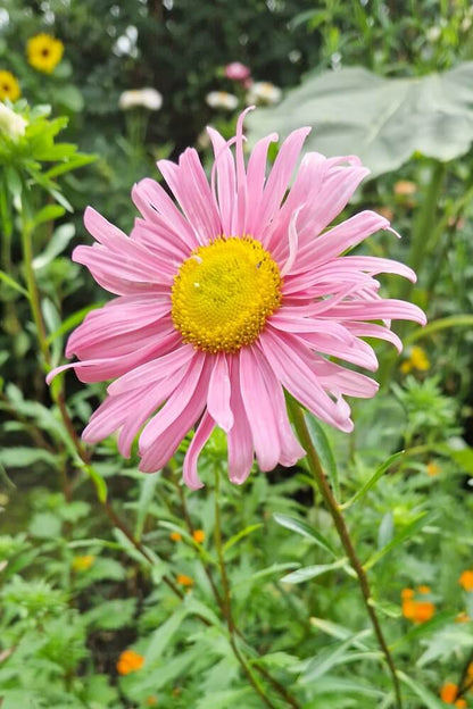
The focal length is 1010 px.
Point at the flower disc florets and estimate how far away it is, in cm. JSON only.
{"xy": [225, 294], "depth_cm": 22.6}
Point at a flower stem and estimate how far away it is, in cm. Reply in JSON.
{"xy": [343, 537], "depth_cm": 23.6}
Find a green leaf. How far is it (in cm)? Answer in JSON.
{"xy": [324, 452], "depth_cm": 23.6}
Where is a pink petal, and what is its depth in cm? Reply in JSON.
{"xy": [258, 411], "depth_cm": 21.1}
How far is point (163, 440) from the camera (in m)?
0.218
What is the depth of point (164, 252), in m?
0.243
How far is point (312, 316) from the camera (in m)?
0.216
